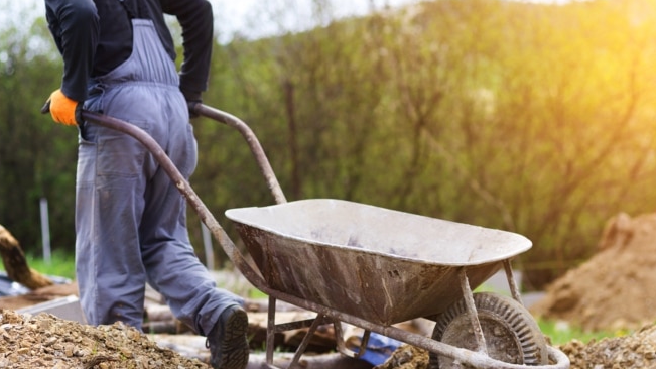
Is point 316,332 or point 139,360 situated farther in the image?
point 316,332

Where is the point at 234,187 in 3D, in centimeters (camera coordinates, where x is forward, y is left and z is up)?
(906, 99, -3)

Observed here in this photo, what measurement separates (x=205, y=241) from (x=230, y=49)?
212cm

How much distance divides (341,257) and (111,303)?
1.13 meters

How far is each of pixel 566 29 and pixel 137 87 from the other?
6.67 m

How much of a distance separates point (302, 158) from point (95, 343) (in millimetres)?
6242

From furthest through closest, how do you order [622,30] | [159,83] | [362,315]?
[622,30]
[159,83]
[362,315]

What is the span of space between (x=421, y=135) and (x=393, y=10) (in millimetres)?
1355

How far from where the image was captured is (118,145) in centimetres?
334

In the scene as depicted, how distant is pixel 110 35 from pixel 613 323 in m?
5.00

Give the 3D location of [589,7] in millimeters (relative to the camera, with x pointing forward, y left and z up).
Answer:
(8974, -2744, 1852)

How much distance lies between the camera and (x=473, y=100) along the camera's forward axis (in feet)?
30.4

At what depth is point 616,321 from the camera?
6.87 metres

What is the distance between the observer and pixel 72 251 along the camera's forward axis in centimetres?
940

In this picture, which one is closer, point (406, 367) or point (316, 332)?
point (406, 367)

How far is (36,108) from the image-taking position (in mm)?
9011

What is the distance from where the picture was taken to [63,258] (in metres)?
8.18

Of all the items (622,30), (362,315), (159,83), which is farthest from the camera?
(622,30)

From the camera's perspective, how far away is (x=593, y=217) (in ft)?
31.3

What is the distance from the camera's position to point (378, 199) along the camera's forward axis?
9289mm

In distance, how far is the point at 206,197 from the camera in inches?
358

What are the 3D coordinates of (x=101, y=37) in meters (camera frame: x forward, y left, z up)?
(3.38, 0.89, 0.57)

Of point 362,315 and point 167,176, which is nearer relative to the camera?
point 362,315
